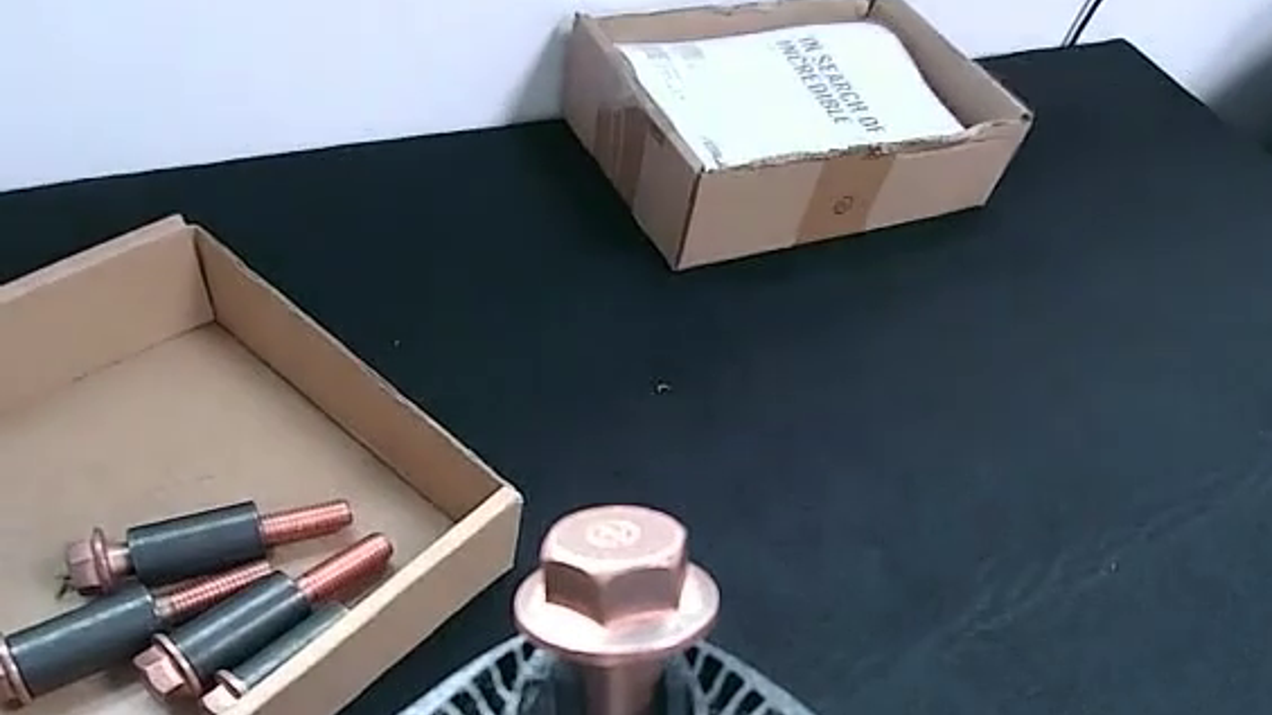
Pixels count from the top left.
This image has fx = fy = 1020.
i wonder if the short grey metal sleeve at column 172, row 549 is wider than 6cm
A. No
B. Yes
A
